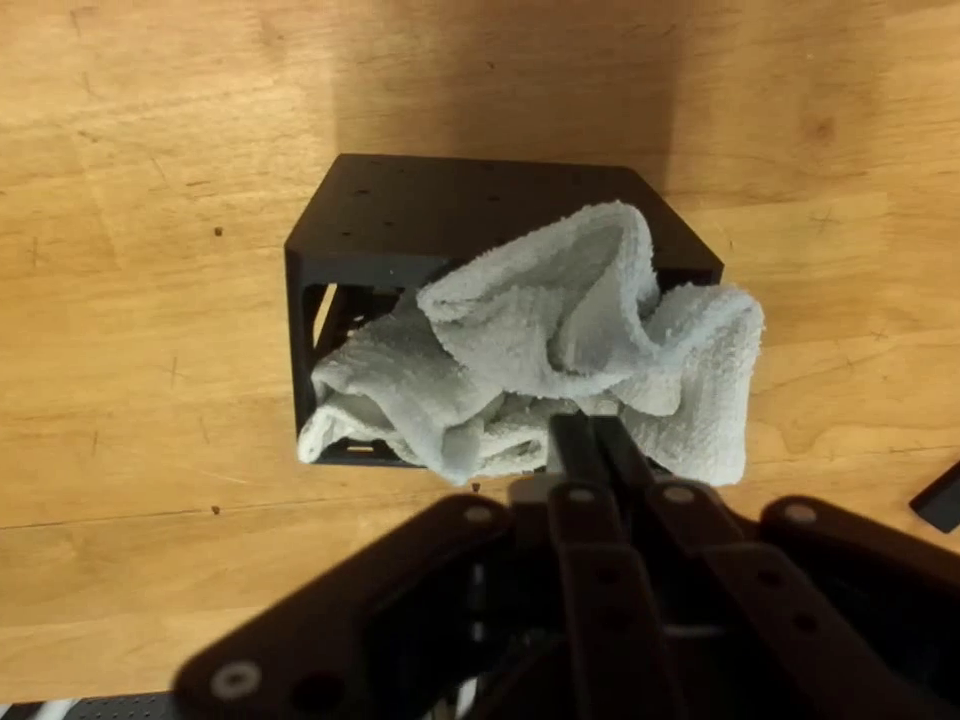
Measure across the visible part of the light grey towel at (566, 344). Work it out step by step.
Real span ≈ 12.8 cm
Edges: (344, 344), (758, 344)
Span in the image = 758 - 344 = 414 px
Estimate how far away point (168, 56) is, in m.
0.317
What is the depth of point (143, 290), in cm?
36.7
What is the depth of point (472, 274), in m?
0.213
